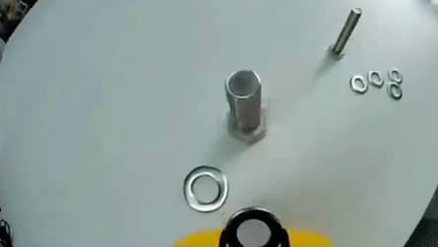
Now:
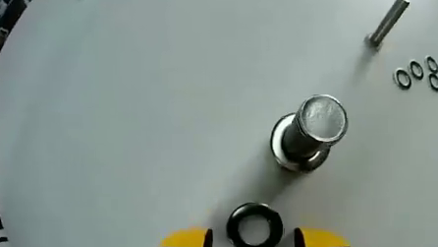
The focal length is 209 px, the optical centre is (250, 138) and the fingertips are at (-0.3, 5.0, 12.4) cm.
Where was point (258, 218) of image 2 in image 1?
[208, 179]
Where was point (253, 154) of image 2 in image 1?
[213, 126]
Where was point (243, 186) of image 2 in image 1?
[200, 151]
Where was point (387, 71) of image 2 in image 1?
[344, 77]
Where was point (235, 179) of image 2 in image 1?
[194, 145]
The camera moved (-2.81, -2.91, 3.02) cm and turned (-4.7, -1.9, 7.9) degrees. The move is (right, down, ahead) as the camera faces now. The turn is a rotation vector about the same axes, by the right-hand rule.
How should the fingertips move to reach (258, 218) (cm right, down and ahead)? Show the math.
In image 1: (208, 179)
Lens distortion: small
Corrected for the turn = (208, 179) rotated by (4.7, 1.9, -7.9) degrees = (220, 166)
Disparity in y = 166 - 218 = -52 px
Pixels from centre = 166 - 138 = 28 px
Depth = (focal length * move down - pixels from centre * move ahead) / disparity = (209 * (-2.91) - 28 * 3.02) / (-52) = (-608.19 - 84.56) / (-52) = -692.75 / (-52) = 13.3 cm
Right of the camera ≈ 0.5 cm
Down from the camera ≈ 5.3 cm
From the fingertips = (right, down, depth) - fingertips = (0.5, 5.3, 13.3) - (-0.3, 5.0, 12.4) = (0.8, 0.3, 0.9) cm
Between the fingers? maybe
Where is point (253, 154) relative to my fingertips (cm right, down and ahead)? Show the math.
In image 1: (213, 126)
Lens distortion: small
Corrected for the turn = (213, 126) rotated by (4.7, 1.9, -7.9) degrees = (217, 114)
Disparity in y = 114 - 154 = -40 px
Pixels from centre = 114 - 138 = -24 px
Depth = (focal length * move down - pixels from centre * move ahead) / disparity = (209 * (-2.91) - (-24) * 3.02) / (-40) = (-608.19 - (-72.48)) / (-40) = -535.71 / (-40) = 13.4 cm
Right of the camera = (x - centre x) * depth / focal length = (253 - 250) * 13.4 / 209 = 0.2 cm
Down from the camera = (y - centre y) * depth / focal length = (154 - 138) * 13.4 / 209 = 1.0 cm
From the fingertips = (right, down, depth) - fingertips = (0.2, 1.0, 13.4) - (-0.3, 5.0, 12.4) = (0.5, -4.0, 1.0) cm
Between the fingers? no
